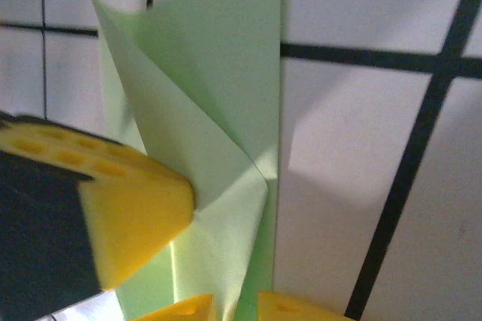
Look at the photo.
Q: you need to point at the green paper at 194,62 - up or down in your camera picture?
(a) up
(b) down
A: (a)
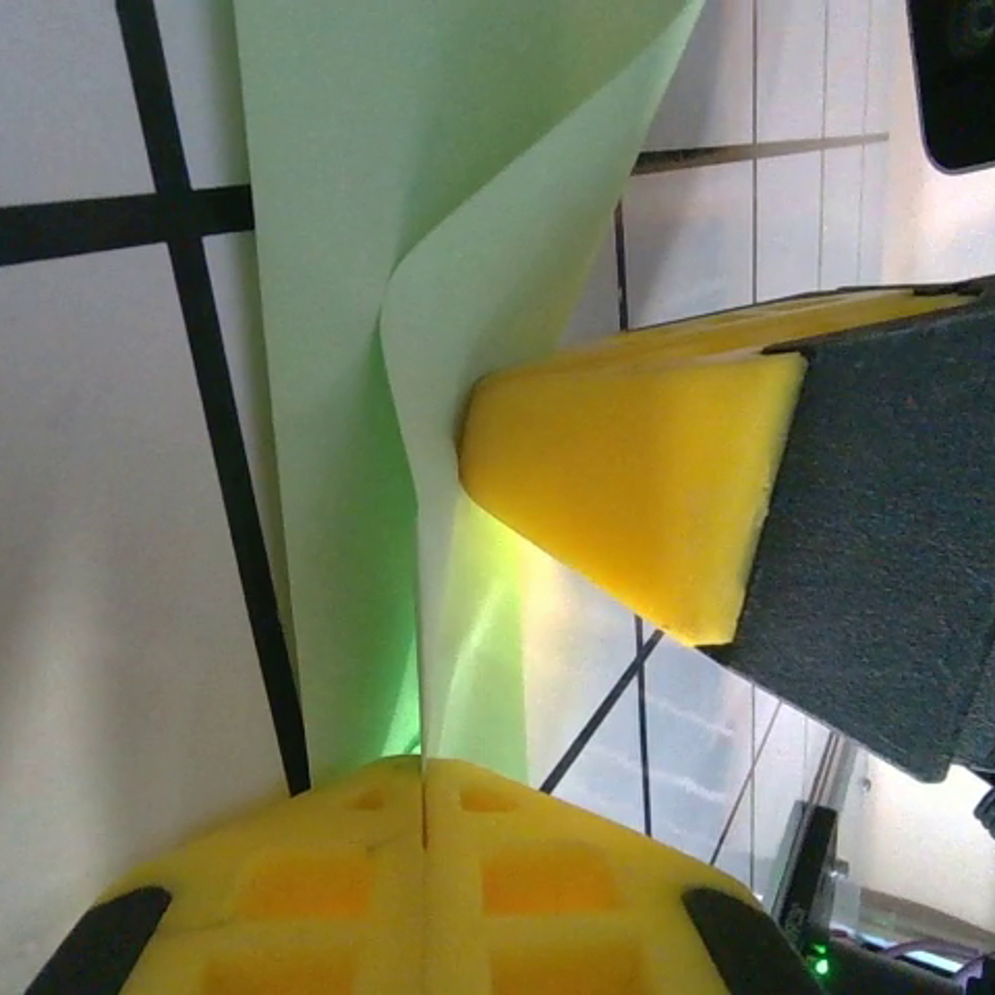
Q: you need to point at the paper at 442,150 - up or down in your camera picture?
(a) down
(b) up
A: (b)
